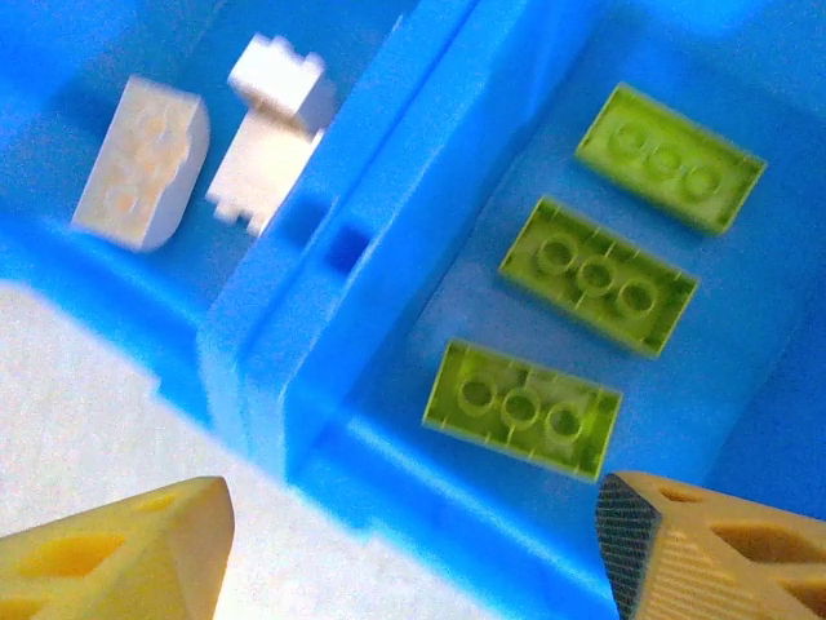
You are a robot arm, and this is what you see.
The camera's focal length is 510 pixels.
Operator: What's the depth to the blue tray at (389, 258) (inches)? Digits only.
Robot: 4.6
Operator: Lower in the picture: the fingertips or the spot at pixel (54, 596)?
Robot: the spot at pixel (54, 596)
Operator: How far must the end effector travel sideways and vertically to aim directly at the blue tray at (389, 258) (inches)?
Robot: left by 0.2; up by 1.3
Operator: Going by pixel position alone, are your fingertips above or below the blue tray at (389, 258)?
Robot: below
